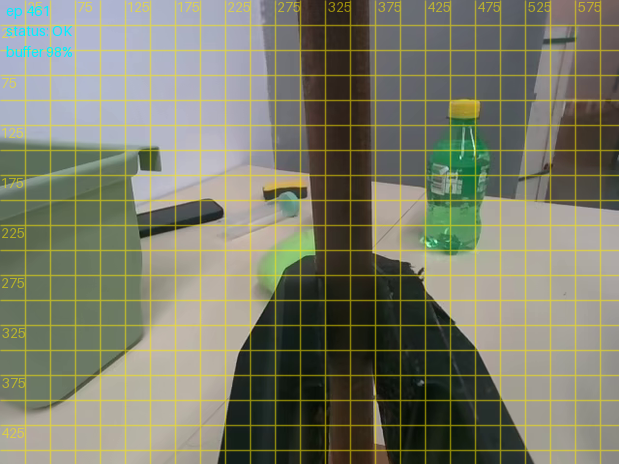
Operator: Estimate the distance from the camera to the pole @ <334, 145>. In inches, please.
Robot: 2.8 inches.
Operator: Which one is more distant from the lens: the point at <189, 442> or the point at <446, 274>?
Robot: The point at <446, 274>.
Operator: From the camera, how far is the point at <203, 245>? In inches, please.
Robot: 18.2 inches.
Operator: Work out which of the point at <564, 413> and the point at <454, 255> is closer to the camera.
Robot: The point at <564, 413>.
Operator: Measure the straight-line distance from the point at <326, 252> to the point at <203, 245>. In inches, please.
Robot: 16.0 inches.
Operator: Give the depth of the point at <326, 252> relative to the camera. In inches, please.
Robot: 3.1 inches.
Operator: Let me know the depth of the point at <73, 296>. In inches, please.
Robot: 9.7 inches.
